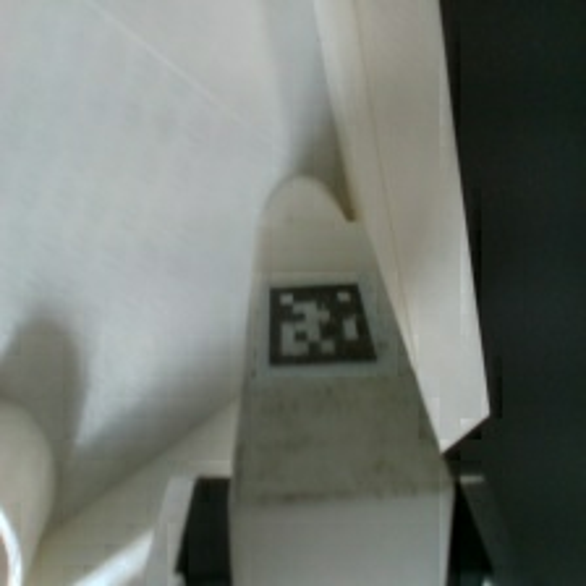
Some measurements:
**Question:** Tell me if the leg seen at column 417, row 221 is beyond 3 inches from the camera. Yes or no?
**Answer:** Yes.

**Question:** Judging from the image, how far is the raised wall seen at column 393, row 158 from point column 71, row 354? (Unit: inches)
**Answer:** Roughly 4.5 inches.

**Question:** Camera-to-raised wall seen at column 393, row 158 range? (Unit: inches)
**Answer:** Roughly 4.5 inches.

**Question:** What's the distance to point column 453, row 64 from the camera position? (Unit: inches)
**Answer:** Roughly 5.5 inches.

